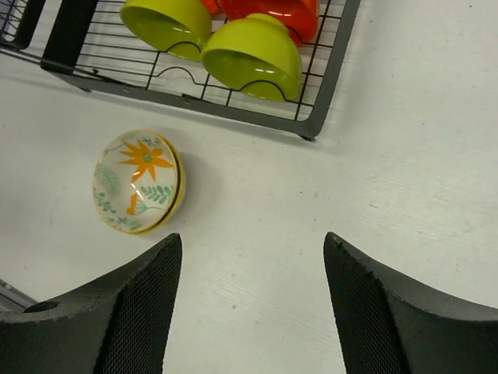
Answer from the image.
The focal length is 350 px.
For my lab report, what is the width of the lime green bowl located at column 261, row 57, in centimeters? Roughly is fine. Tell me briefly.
I'd put it at 10 centimetres.

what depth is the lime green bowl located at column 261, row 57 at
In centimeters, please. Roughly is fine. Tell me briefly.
Somewhere near 32 centimetres.

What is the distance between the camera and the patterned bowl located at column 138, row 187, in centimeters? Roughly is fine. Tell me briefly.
Looks like 45 centimetres.

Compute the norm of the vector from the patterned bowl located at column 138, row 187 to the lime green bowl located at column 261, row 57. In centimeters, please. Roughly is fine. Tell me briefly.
About 24 centimetres apart.

